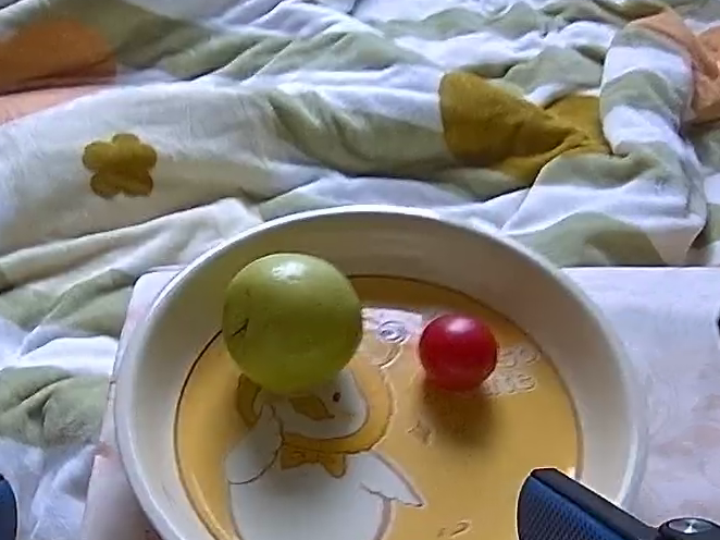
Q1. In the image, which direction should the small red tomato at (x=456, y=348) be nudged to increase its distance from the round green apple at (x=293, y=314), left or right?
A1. Right.

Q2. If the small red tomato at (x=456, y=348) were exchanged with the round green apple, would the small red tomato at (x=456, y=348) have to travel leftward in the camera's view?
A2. Yes.

